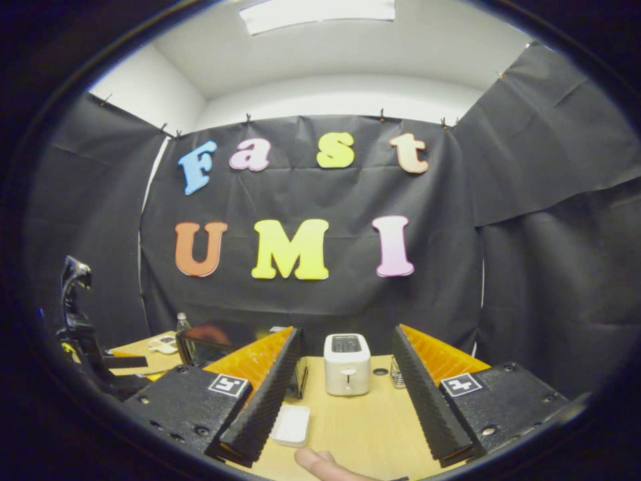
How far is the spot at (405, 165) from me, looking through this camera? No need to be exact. Around 100 cm
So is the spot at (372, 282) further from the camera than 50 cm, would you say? Yep
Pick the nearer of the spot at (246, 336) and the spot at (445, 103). The spot at (246, 336)
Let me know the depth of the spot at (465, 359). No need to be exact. Around 8 cm
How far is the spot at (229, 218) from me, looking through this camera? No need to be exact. Around 103 cm
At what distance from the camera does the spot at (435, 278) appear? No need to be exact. Around 89 cm
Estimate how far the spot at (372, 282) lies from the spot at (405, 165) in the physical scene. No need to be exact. Around 71 cm
